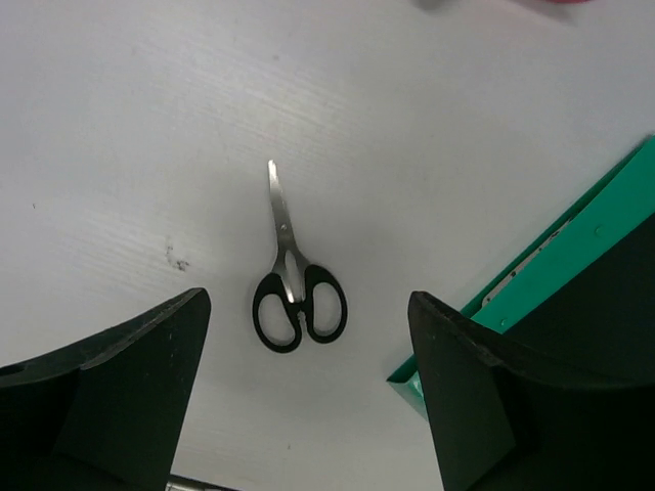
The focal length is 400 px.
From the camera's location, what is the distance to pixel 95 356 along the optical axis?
8.2 centimetres

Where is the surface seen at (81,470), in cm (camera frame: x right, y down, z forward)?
(-4.5, 4.1, 7.4)

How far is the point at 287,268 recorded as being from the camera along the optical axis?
244 millimetres

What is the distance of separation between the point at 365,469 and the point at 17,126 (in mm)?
302

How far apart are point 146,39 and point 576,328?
32.4 centimetres

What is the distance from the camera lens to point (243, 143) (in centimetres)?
22.8

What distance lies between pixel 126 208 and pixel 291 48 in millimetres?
129

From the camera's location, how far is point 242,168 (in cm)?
23.1

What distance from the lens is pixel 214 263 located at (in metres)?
0.24

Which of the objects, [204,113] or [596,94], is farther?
[596,94]

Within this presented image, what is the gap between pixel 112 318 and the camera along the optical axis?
0.24 meters

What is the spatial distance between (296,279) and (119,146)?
0.410 ft

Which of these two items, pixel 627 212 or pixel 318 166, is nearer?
pixel 318 166

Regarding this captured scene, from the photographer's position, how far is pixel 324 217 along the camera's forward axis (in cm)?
24.3

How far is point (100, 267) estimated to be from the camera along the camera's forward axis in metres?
0.23

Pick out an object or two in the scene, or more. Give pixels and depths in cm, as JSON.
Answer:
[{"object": "green folder", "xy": [553, 260], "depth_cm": 26.1}]

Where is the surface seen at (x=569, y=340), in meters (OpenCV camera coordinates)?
(0.171, 0.061, 0.276)

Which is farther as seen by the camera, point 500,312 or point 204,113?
point 500,312
